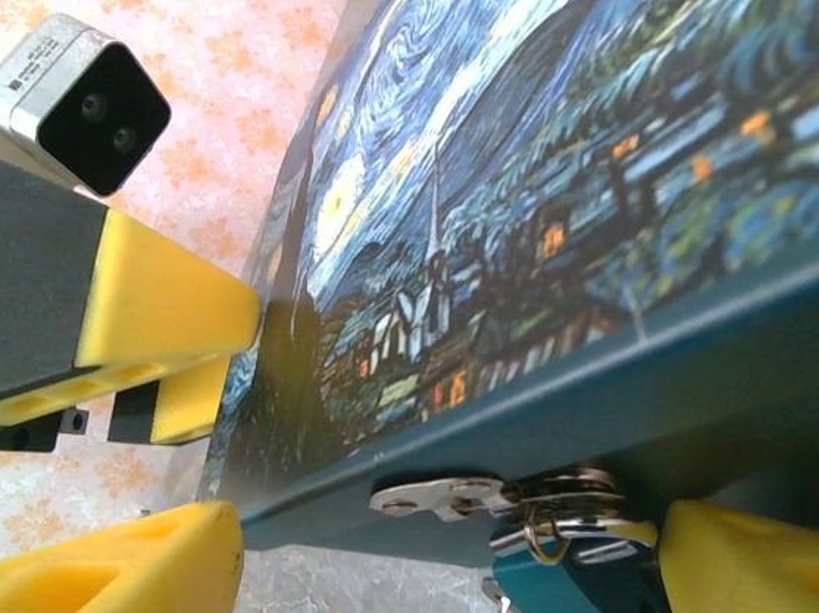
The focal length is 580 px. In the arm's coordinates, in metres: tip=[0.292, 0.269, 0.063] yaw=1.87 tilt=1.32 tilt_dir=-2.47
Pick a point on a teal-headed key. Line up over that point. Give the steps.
Teal-headed key: pixel (585, 597)
Where the gripper would land: (452, 527)
Gap right in the picture ≈ 0.008 m
Gap up in the picture ≈ -0.010 m
Picture right, in the arm's axes = (cos(yaw), sin(yaw)) = (cos(1.87), sin(1.87)) = (-0.295, 0.956)
Picture up, in the arm's axes = (-sin(yaw), cos(yaw)) = (-0.956, -0.295)
Move = gap right × picture right + gap up × picture up = 0.008 × (-0.295, 0.956) + (-0.010) × (-0.956, -0.295) = (0.007, 0.011) m
New position = tip + move = (0.292, 0.269) + (0.007, 0.011) = (0.299, 0.280) m
Distance to move = √(0.007² + 0.011²) = 0.013 m
Lined up before the move (within 0.02 m)? 0.013 < 0.02, so yes
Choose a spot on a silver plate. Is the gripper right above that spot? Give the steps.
Silver plate: pixel (433, 499)
Where the gripper would land: (452, 527)
Gap right in the picture ≈ 0.016 m (measured parallel to the ground, though from here the point appears left of the landing spot)
Gap up in the picture ≈ -0.004 m
Picture right, in the arm's axes = (cos(yaw), sin(yaw)) = (cos(1.87), sin(1.87)) = (-0.295, 0.956)
Picture up, in the arm's axes = (-sin(yaw), cos(yaw)) = (-0.956, -0.295)
Move = gap right × picture right + gap up × picture up = 0.016 × (-0.295, 0.956) + (-0.004) × (-0.956, -0.295) = (-0.001, 0.016) m
New position = tip + move = (0.292, 0.269) + (-0.001, 0.016) = (0.291, 0.285) m
Distance to move = √((-0.001)² + 0.016²) = 0.016 m
Lined up (within 0.02 m)? 0.016 < 0.02, so yes
